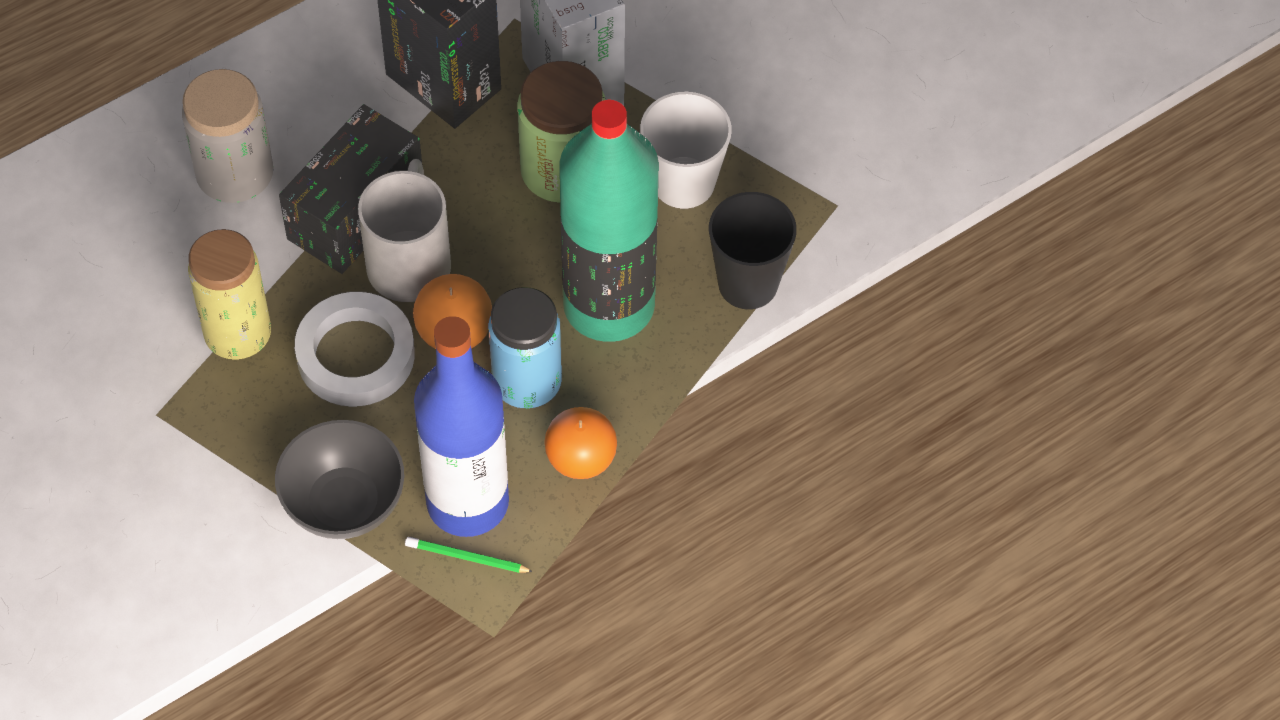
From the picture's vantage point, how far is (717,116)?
2.721 metres

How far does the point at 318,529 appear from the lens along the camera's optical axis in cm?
253.1

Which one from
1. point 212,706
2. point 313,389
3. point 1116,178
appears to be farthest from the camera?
point 1116,178

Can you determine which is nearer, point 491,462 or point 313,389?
point 491,462

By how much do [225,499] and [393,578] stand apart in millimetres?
1017

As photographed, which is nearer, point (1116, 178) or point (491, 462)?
point (491, 462)

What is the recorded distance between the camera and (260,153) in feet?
8.905

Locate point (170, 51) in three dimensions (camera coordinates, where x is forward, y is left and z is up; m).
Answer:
(4.012, 0.664, 0.436)

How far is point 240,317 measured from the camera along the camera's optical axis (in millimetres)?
2605

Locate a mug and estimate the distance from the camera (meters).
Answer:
(404, 233), 2.740 meters

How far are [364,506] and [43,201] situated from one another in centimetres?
46.8

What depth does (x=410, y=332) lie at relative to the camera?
2661mm

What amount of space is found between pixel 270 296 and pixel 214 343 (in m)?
0.086

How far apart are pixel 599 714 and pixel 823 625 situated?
30.7cm

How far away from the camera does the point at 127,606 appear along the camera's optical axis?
254.4 centimetres

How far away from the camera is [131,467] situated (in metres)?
2.614

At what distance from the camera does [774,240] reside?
269.1 centimetres

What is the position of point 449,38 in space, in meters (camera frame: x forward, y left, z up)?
(2.680, 0.180, 0.303)
